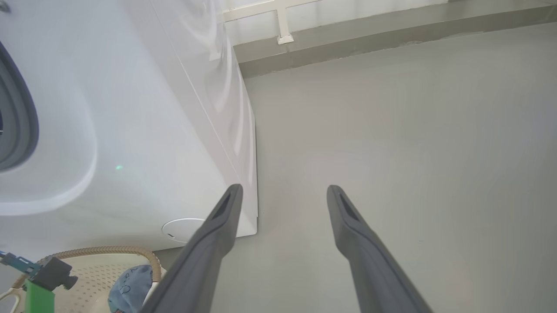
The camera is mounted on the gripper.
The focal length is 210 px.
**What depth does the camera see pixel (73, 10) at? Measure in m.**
0.140

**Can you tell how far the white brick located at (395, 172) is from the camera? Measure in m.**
Not in view.

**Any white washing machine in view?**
Yes.

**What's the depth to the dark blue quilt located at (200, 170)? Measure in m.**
Not in the image.

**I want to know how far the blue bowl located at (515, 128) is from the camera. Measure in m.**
No blue bowl in view.

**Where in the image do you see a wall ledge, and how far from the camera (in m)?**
(392, 34), 0.796 metres

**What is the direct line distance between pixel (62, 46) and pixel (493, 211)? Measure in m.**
0.632

